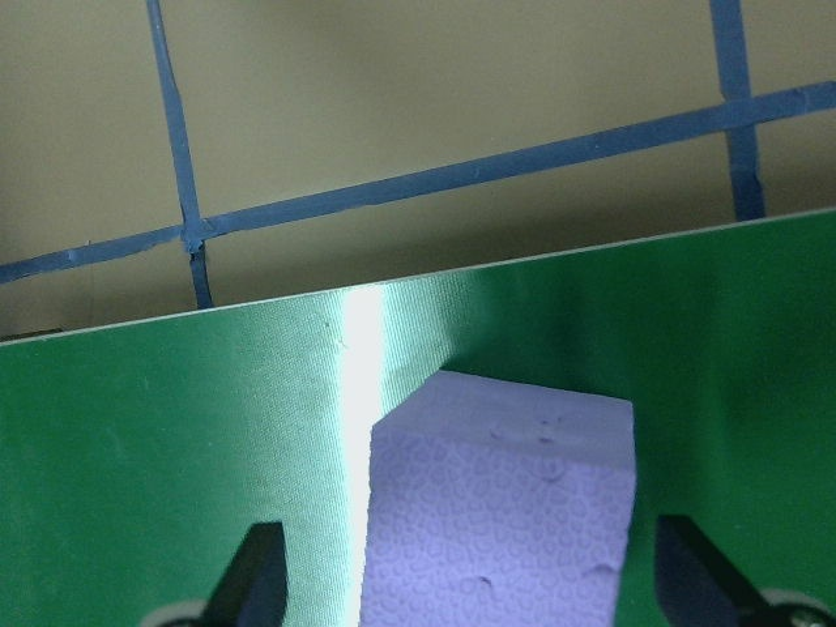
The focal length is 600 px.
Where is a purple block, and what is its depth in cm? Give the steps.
Pixel: (503, 482)
Edges: (372, 497), (630, 513)
Size in the image = sqrt((630 - 372)**2 + (513 - 497)**2) = 258 px
Physical size ~ 6.0 cm
Depth = focal length * physical size / size in the image = 600 * 6.0 / 258 = 14.0 cm
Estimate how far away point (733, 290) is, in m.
0.17
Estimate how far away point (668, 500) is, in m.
0.18
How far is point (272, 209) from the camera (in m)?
0.28
